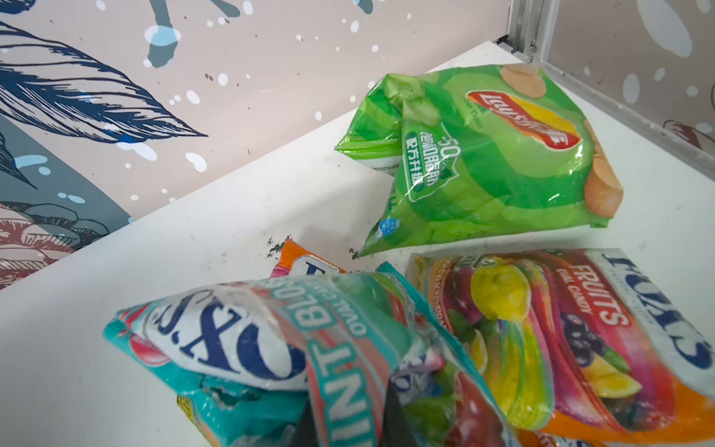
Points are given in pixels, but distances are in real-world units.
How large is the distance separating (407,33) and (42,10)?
0.350 m

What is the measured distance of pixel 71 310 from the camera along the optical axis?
0.326 m

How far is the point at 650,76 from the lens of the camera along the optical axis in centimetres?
30.2

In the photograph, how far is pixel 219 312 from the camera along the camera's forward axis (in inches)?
3.37

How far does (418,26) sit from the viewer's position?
365 mm

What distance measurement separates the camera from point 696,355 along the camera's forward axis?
13.0cm

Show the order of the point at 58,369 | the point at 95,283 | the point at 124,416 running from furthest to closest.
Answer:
the point at 95,283, the point at 58,369, the point at 124,416

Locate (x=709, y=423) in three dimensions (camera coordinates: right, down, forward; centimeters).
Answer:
(13.2, 7.0, 11.7)

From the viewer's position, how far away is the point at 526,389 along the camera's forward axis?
132 millimetres

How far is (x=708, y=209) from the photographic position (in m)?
0.220

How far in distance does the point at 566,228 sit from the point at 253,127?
344 millimetres

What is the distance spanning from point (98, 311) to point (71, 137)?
176 mm

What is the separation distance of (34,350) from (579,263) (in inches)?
19.40

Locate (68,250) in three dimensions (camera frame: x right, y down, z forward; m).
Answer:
(-0.382, 0.034, 0.392)

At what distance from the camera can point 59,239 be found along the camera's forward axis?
0.380 metres

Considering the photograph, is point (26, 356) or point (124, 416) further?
point (26, 356)

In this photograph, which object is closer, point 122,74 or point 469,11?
point 122,74

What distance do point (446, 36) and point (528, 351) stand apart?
0.371 m

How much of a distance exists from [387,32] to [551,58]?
0.739 ft

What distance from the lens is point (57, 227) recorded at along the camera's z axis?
0.369m

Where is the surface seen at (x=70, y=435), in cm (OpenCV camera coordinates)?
(-24.1, 16.7, 25.1)

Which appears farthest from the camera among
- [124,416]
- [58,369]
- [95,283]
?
[95,283]
